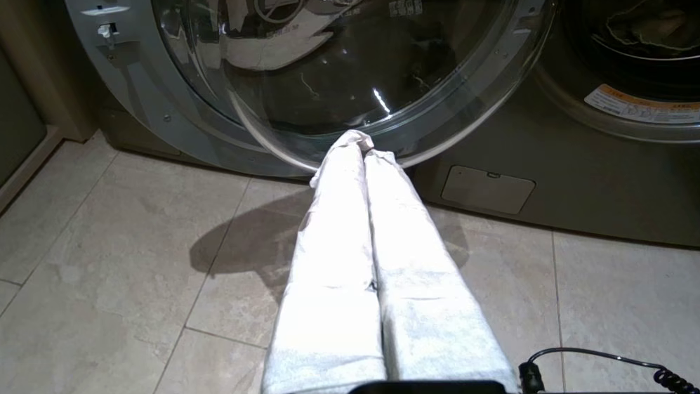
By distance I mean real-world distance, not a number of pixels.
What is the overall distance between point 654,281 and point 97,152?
1.307 metres

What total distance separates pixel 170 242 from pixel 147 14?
0.663 m

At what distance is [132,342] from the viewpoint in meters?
0.846

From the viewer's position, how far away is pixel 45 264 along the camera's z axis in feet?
3.052

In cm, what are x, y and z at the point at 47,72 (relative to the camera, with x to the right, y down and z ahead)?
(-65.6, -26.9, 93.8)

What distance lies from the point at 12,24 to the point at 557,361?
3.975 feet

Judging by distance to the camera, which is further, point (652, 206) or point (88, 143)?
point (88, 143)

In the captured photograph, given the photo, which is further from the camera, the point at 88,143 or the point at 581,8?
the point at 88,143

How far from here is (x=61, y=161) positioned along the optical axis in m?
1.102

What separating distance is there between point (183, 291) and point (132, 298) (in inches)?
4.02

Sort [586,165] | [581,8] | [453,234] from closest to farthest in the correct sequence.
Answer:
[581,8] → [586,165] → [453,234]

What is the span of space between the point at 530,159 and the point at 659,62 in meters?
0.246

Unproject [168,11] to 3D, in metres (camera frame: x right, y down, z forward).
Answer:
(-0.175, -0.178, 0.423)

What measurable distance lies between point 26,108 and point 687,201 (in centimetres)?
137.9

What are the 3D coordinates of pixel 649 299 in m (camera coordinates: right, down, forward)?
(0.589, 0.202, 0.950)

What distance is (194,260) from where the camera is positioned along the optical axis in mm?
958

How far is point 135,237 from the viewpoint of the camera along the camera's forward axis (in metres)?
0.984

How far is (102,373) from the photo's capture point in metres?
0.810

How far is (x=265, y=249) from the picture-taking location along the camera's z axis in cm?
98.3

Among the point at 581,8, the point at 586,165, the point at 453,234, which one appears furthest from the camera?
the point at 453,234

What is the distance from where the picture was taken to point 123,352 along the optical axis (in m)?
0.834

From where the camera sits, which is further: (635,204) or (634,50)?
(635,204)

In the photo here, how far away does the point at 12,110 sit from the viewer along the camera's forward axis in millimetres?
943
